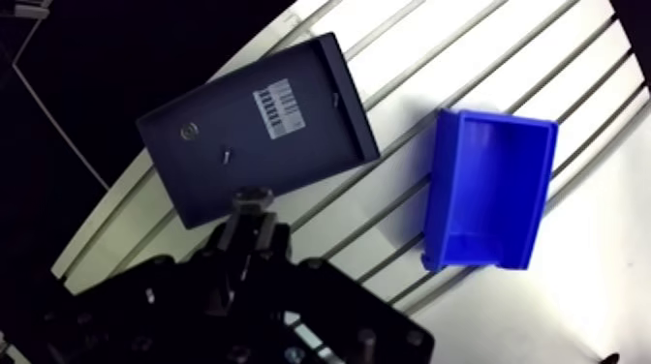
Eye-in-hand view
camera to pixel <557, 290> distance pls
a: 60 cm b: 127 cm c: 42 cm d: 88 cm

c

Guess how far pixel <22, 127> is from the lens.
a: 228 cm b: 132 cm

b

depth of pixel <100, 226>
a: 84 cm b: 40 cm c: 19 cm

b

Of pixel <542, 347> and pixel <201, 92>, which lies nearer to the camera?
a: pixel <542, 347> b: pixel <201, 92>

b

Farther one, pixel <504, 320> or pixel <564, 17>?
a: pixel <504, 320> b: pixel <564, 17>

a

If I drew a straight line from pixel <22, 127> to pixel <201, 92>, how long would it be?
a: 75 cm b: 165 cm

b

